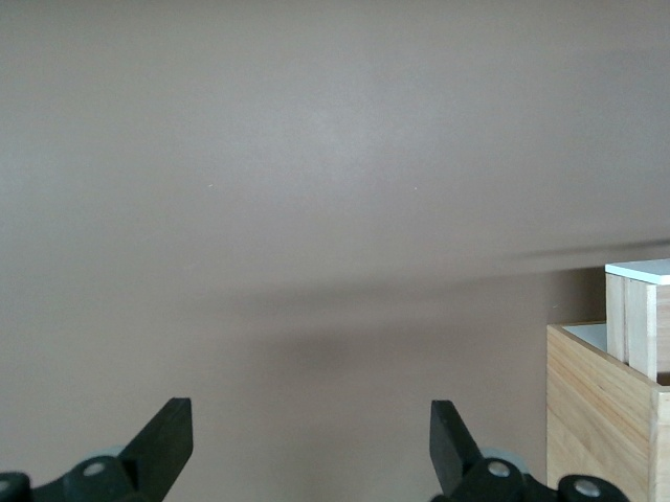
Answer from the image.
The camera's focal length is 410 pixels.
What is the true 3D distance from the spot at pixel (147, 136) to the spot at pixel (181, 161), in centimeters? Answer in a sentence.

distance from the spot at pixel (147, 136) to the spot at pixel (181, 161) is roughly 5.5 centimetres

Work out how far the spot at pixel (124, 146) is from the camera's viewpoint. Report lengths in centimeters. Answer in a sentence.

The range from the camera to the spot at pixel (124, 146) is 53.7 centimetres.

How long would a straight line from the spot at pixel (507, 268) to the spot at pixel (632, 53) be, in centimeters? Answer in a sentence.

Measured in 3D, the distance from the spot at pixel (507, 268) to the spot at pixel (632, 53) is 31.5 centimetres.

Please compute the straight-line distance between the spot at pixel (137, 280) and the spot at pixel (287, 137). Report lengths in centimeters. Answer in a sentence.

The 3D distance between the spot at pixel (137, 280) and the spot at pixel (287, 137) comes to 28.8 centimetres.

